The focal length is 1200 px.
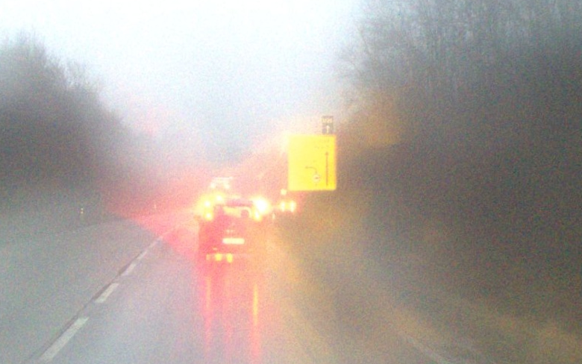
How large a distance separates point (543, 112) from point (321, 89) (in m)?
22.1

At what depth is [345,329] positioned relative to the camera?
5767 centimetres

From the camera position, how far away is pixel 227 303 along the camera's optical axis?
92.1 feet

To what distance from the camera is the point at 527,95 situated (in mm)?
36418

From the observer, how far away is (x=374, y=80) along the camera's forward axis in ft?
189

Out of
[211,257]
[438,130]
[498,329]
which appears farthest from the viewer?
[438,130]

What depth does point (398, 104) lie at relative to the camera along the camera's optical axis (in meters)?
57.6

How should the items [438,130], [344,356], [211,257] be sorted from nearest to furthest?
[211,257]
[438,130]
[344,356]

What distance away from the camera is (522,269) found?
28747mm

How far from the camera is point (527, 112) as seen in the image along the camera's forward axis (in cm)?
3684

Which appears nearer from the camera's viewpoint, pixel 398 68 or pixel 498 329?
pixel 498 329

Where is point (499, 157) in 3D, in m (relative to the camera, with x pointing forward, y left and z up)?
(34.03, -5.82, 0.65)

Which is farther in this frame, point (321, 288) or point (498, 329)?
point (321, 288)

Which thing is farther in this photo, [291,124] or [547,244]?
[291,124]

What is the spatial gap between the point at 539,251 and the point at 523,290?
94 centimetres

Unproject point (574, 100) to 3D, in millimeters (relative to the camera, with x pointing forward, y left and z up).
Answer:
(23160, -5384, 1475)

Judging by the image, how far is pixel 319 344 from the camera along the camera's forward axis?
2266 inches

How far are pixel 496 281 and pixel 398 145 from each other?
27.2 m

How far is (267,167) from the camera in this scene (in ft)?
190

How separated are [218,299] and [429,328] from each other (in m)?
14.2

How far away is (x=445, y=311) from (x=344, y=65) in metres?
41.8

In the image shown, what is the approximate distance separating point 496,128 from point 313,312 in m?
22.7

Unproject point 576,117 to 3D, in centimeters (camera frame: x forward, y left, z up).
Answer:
(2262, -528, 114)
